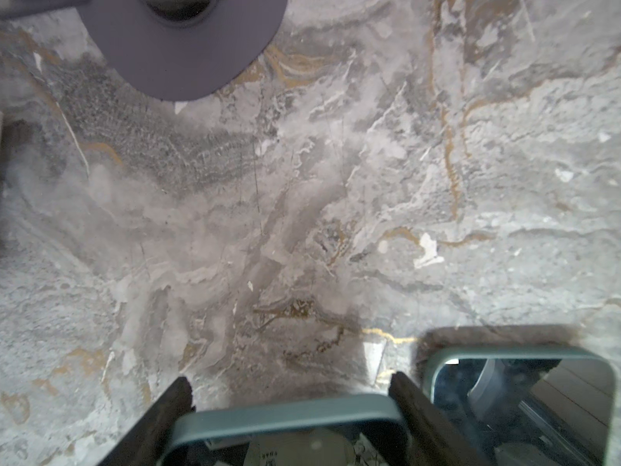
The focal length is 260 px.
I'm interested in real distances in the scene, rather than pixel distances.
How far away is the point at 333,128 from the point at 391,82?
28 mm

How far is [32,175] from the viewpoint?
10.4cm

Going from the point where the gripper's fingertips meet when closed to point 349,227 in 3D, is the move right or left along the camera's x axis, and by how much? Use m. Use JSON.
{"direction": "right", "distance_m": 0.025}

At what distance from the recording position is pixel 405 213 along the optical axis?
0.371 ft

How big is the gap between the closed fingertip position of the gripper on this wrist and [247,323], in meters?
0.03

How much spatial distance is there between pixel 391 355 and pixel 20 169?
0.585 ft

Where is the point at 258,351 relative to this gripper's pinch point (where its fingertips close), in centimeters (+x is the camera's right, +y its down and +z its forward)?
(-1.5, -0.4, 2.2)

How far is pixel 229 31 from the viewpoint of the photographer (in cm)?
10.4

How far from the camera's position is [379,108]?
4.31 inches

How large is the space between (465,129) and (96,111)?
152 millimetres

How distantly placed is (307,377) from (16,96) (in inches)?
6.61

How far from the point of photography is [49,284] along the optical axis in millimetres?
107

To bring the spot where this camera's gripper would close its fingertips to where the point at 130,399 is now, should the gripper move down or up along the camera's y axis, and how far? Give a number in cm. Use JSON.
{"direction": "down", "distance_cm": 1.9}

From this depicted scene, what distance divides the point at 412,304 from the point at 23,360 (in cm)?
17.9

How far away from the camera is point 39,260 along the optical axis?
106 millimetres

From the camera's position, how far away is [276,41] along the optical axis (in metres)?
0.11

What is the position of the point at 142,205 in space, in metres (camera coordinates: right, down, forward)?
(-0.073, -0.011, 0.107)

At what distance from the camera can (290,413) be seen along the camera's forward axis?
69 mm

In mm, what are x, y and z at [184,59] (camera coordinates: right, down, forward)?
(-51, -65, 103)

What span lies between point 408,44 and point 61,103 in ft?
0.47

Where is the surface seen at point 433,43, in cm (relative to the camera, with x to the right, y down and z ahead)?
(4.7, -6.9, 10.9)

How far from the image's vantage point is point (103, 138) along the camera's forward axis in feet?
0.34
